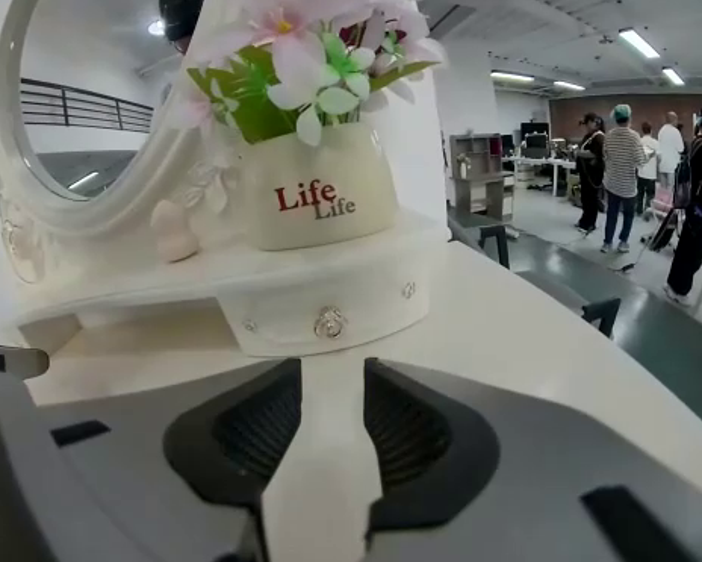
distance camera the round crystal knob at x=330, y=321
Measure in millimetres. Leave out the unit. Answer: 166
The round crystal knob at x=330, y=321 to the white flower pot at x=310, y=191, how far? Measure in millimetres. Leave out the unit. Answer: 92
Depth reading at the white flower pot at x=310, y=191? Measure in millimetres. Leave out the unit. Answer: 133
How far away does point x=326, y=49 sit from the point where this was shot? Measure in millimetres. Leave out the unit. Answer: 60
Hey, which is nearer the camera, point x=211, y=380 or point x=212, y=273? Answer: point x=211, y=380
